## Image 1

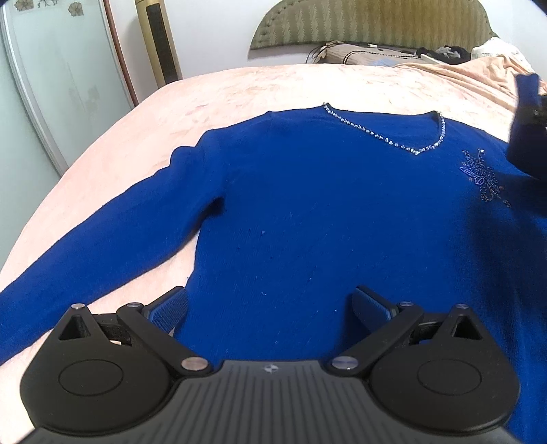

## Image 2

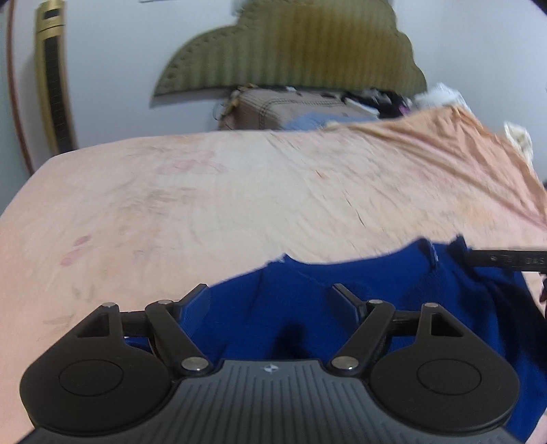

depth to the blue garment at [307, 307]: 20 cm
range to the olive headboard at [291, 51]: 112 cm
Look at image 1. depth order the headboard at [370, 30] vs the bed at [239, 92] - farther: the headboard
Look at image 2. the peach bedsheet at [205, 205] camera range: 31 cm
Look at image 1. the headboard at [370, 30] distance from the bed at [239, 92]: 123 cm
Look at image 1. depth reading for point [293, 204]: 21 cm
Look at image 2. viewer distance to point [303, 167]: 40 cm
